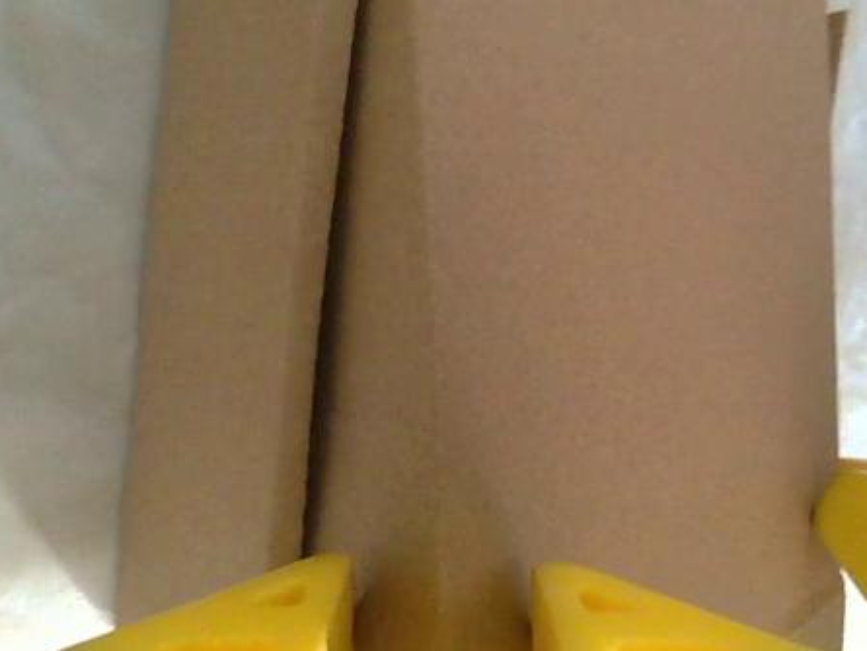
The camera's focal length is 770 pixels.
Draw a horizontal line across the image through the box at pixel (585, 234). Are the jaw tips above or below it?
Below.
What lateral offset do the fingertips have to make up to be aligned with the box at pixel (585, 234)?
23 mm to the right.
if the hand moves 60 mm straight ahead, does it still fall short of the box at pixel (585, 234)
no
